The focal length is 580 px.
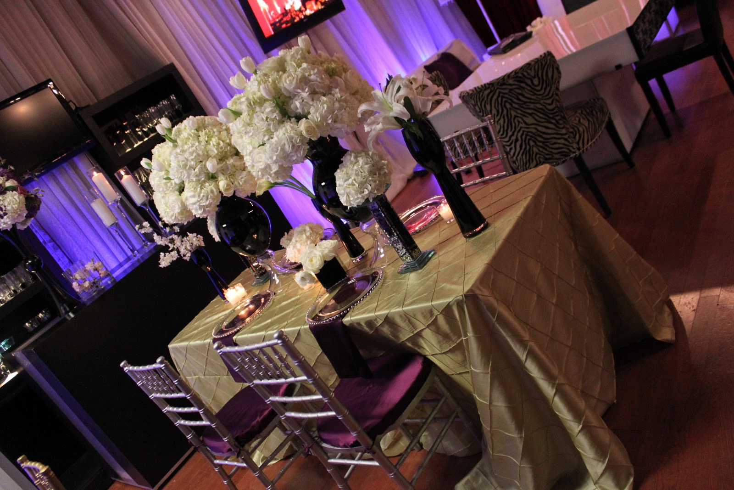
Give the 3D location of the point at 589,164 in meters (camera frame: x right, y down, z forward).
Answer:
(1.49, -0.54, 3.87)

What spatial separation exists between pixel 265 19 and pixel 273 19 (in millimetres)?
75

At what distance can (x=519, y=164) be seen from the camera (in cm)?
312

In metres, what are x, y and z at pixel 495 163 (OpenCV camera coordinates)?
(1.05, -0.66, 4.70)

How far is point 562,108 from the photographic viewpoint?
9.72 ft

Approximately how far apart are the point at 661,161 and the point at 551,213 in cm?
189

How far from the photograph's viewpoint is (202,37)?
16.1 ft

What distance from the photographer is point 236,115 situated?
1.73 meters

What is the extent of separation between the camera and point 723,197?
265 centimetres

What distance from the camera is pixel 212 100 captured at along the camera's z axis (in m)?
4.91

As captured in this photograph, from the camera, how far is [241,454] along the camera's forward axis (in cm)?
216

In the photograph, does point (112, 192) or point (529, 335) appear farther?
point (112, 192)

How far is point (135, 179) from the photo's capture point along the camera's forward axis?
3996mm

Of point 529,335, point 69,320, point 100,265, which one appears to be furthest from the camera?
point 100,265

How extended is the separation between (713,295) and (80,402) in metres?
2.87

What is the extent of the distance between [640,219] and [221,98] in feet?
11.6

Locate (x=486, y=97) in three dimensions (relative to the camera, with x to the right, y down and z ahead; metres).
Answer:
(0.62, -0.77, 3.01)

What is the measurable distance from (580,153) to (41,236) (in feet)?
10.8

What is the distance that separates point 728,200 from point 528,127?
98 cm

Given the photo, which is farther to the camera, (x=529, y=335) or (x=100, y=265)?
(x=100, y=265)

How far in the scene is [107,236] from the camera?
402 cm

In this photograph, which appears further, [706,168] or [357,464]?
[706,168]

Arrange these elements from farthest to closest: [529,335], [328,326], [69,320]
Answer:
[69,320], [328,326], [529,335]
